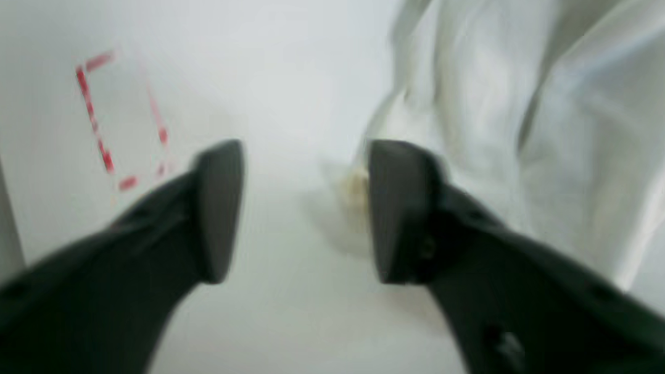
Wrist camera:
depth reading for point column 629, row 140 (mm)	244
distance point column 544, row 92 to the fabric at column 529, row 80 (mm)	14
